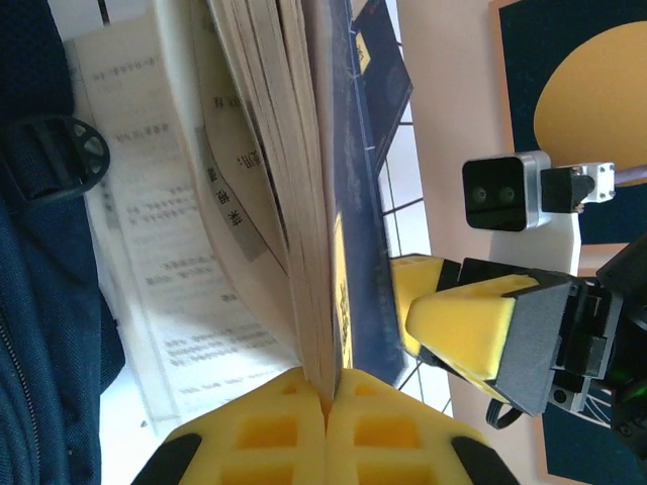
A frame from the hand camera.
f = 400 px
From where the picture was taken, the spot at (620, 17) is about 44 centimeters away.
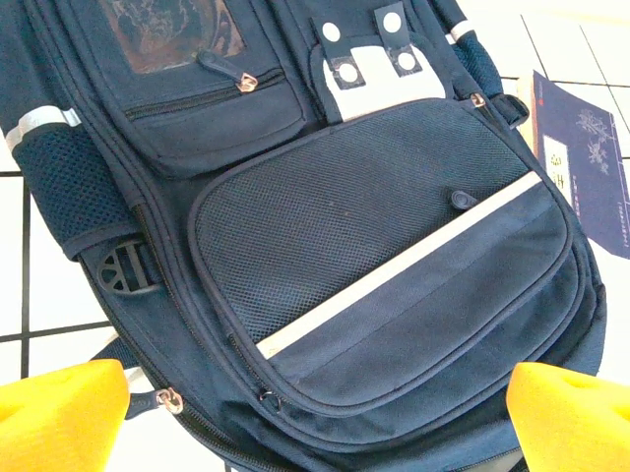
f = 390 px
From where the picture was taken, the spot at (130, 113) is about 22 centimeters away.
